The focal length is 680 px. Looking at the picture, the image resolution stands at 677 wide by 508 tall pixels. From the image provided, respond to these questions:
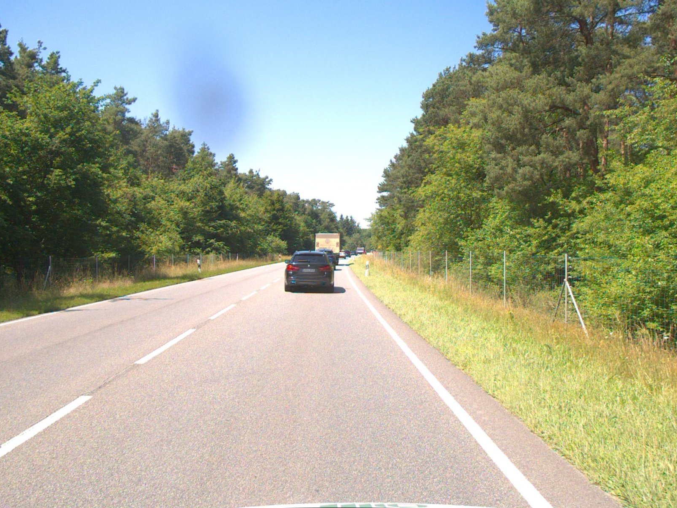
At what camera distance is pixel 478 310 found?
16.3 meters

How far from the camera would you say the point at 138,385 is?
7.74 m

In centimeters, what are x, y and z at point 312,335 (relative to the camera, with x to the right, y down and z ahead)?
(-48, 141, 1237)

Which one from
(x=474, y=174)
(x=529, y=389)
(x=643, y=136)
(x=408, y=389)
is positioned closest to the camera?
(x=529, y=389)

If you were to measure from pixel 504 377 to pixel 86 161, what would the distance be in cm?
3105

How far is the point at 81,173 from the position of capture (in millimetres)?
30418

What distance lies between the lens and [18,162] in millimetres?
29323

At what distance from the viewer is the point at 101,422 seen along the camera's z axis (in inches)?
239

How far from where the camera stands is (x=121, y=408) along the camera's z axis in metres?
6.55

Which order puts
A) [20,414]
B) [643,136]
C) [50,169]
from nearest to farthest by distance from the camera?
[20,414] < [643,136] < [50,169]

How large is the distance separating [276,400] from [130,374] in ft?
7.50

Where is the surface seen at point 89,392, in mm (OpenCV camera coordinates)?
(-2644, 1403, 7270)

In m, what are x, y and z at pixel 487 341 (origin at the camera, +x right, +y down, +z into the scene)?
(2.33, 1.31, 10.69)

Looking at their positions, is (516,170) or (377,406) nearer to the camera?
(377,406)

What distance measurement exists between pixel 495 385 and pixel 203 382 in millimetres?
3326

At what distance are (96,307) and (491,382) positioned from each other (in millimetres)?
13087

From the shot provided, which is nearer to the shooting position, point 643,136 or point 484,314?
point 484,314

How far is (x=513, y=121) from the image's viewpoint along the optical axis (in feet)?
99.0

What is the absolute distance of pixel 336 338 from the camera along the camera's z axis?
12092 millimetres

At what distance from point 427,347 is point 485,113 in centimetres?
2268

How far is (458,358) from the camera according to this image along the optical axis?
31.5 feet

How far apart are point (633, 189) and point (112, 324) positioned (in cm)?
1652

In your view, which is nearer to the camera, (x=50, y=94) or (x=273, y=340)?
(x=273, y=340)
